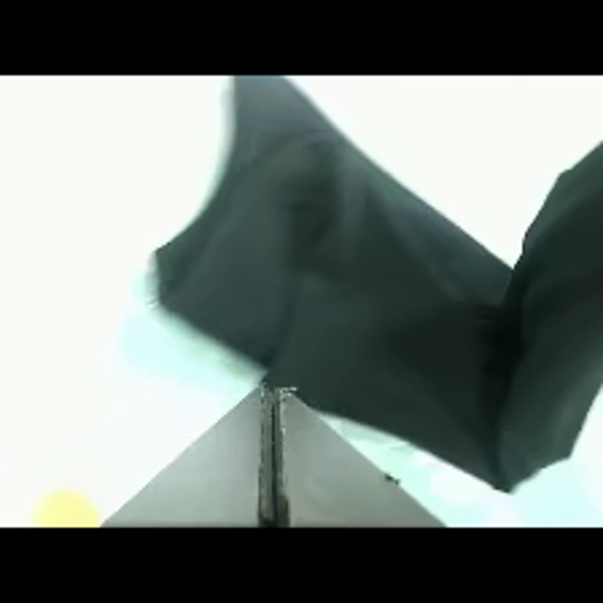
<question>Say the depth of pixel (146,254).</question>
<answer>37.6 cm</answer>
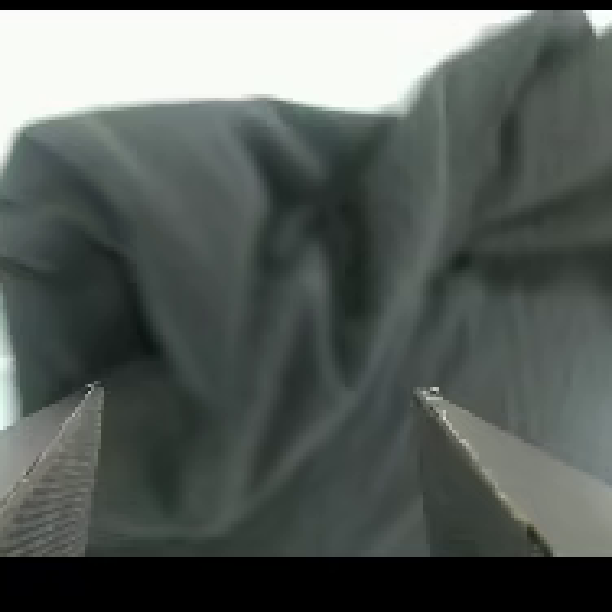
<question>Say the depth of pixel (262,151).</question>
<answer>31.3 cm</answer>
